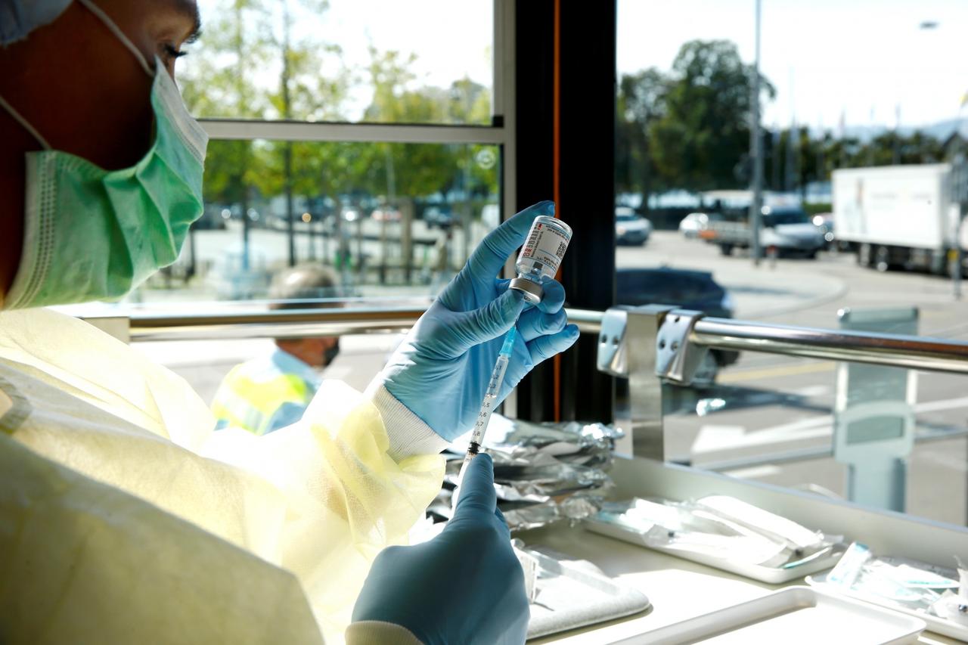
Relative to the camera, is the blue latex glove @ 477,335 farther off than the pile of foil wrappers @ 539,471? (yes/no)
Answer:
no
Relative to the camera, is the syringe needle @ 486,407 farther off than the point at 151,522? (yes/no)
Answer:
yes
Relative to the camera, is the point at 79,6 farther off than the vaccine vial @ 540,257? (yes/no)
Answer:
no
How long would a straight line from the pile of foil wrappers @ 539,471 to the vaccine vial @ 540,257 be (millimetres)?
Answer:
275 mm
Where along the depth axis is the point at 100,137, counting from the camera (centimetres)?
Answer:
67.3 cm
